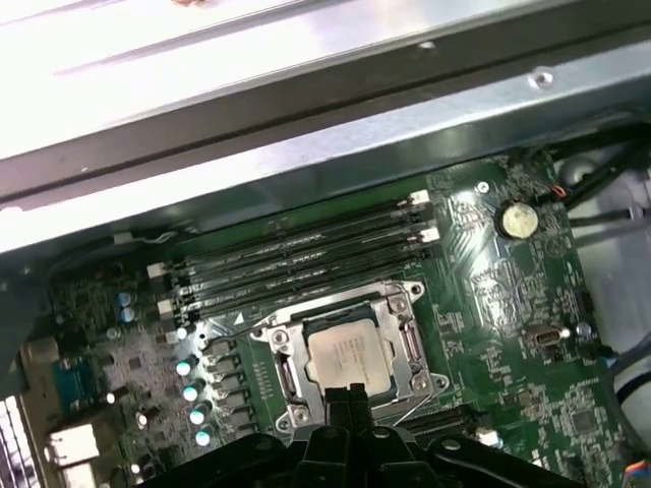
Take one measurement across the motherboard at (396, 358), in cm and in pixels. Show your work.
True span ~ 28.2 cm
Edges: (119, 423), (593, 312)
Span in the image = sqrt((593 - 119)**2 + (423 - 312)**2) = 487 px
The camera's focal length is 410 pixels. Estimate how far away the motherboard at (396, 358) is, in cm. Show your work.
Distance from the camera = focal length * true span / span in the image = 410 * 28.2 / 487 = 23.7 cm
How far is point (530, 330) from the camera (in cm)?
23.0
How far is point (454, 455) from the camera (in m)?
0.10
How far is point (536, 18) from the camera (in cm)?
8.0
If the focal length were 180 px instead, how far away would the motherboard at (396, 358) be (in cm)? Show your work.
Distance from the camera = focal length * true span / span in the image = 180 * 28.2 / 487 = 10.4 cm
